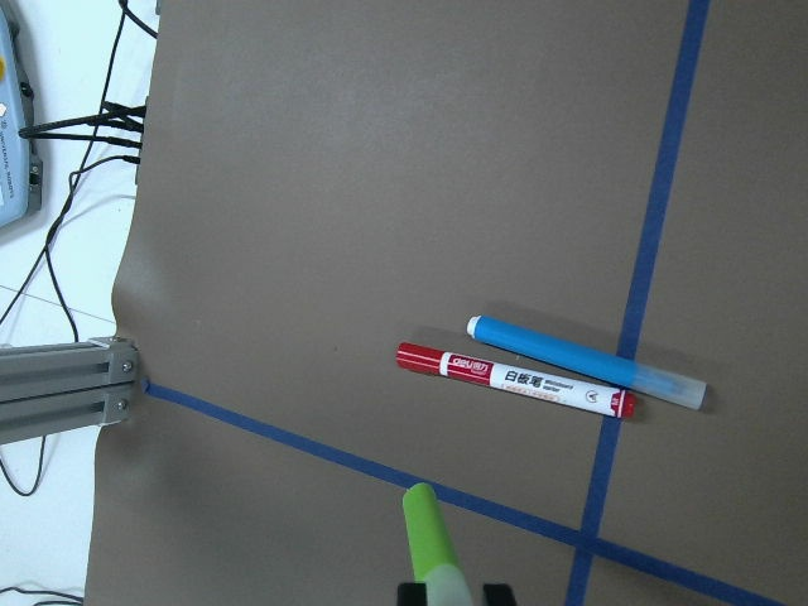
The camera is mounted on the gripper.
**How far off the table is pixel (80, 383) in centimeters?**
5.0 cm.

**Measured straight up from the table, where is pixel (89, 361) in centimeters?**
4.4 cm.

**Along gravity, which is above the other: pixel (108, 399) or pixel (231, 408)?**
Pixel (108, 399).

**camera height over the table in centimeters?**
35.2 cm.

